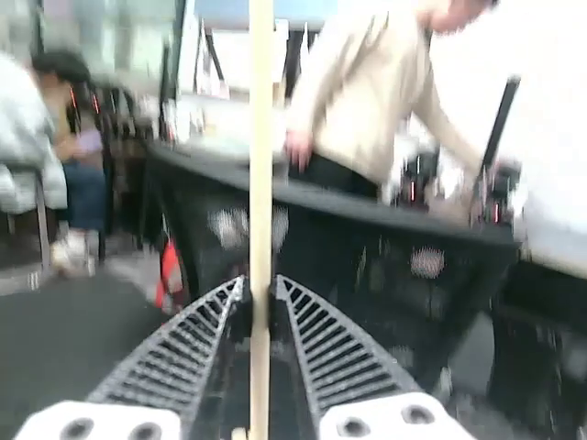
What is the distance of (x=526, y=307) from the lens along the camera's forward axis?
1360mm

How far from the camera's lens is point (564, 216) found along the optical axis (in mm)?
1682

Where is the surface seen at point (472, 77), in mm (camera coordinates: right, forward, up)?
(855, 1941, 633)

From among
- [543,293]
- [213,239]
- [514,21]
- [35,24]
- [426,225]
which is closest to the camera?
[426,225]

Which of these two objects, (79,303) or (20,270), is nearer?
(79,303)

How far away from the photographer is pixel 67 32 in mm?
2575

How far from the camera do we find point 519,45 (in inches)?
69.64

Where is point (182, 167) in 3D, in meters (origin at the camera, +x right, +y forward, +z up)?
(-0.123, 0.484, 0.054)

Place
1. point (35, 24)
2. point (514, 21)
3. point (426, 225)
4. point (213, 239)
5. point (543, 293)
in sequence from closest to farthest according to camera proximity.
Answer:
point (426, 225) → point (213, 239) → point (543, 293) → point (514, 21) → point (35, 24)

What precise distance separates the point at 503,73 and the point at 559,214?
0.66 m

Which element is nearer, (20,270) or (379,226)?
(379,226)

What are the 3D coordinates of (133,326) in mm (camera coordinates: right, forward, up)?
(-191, 516, -139)

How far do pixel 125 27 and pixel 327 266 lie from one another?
289.7cm

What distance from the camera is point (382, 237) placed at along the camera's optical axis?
0.42 meters

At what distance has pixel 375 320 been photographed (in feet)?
1.60

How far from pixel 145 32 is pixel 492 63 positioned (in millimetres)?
2205

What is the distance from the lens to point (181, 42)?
266.6cm

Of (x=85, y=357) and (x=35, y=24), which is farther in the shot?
(x=35, y=24)

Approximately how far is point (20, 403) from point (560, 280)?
1.50 meters

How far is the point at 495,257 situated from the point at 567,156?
157.8 cm

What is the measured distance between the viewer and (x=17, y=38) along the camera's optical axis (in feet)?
7.63

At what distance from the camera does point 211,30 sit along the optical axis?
8.548 ft

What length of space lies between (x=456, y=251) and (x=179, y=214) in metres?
0.34
